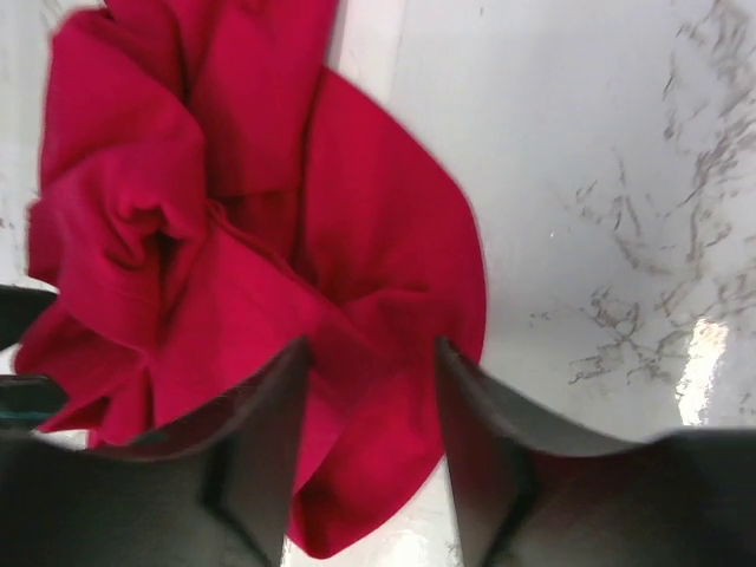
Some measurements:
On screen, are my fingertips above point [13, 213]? No
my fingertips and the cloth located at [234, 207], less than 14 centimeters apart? Yes
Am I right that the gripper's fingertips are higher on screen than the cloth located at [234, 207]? No
